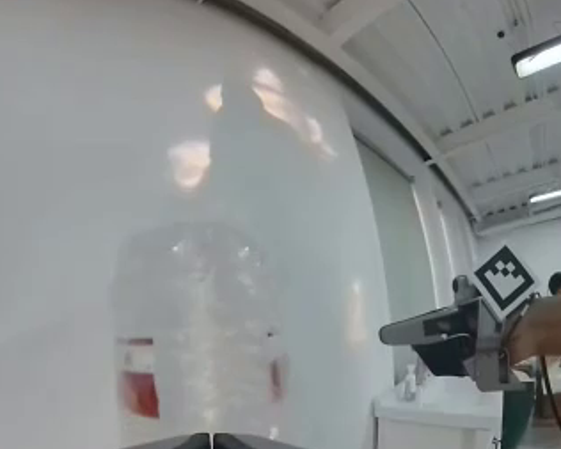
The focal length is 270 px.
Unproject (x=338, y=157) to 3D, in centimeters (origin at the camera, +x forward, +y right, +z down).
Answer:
(144.8, 29.7, -34.8)

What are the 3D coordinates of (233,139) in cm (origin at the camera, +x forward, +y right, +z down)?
(94.5, -15.3, -30.0)

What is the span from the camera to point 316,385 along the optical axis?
0.79 metres

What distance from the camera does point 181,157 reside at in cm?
76.5

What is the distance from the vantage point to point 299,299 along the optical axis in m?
0.87

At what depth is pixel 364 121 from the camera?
2183 mm

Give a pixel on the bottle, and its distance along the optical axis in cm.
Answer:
[201, 348], 28.5 cm

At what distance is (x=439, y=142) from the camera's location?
2.90 metres

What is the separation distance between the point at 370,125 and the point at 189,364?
232.7cm

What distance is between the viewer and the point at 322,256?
103.8 centimetres

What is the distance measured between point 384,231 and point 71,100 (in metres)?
1.90

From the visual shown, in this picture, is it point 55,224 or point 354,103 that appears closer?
point 55,224

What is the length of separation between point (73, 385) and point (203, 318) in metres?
0.36

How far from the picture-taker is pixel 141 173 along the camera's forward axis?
2.147 feet

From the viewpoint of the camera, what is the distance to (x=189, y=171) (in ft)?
2.50

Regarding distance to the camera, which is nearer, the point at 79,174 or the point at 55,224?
the point at 55,224

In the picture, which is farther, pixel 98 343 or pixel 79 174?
pixel 79 174

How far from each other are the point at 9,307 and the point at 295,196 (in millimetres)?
954
